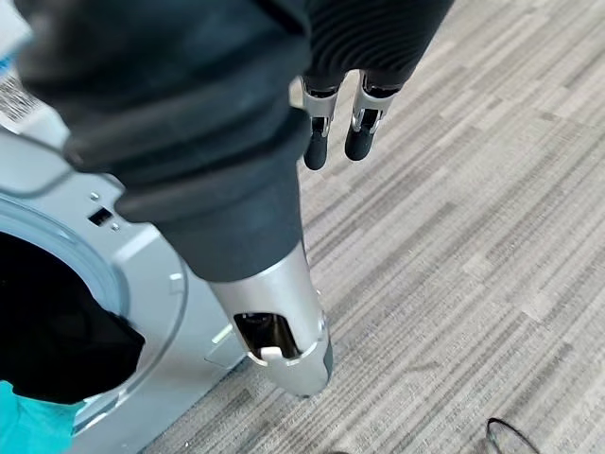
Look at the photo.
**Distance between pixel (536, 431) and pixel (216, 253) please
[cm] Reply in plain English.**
57.0 centimeters or so.

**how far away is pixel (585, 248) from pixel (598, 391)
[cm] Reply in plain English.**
I get 24.2 centimeters.

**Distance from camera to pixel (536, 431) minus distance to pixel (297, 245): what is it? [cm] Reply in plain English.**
It's 33.8 centimeters deeper.

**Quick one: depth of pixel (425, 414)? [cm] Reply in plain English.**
It's roughly 45.7 centimeters from the lens.

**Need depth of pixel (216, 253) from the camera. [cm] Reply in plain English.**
It's about 6.4 centimeters away.

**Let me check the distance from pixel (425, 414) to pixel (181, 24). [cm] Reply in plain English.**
Looks like 55.7 centimeters.

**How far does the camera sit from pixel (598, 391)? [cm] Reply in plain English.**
Roughly 41.6 centimeters from the viewpoint.

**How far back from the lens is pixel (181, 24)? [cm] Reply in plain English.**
Looks like 4.1 centimeters.

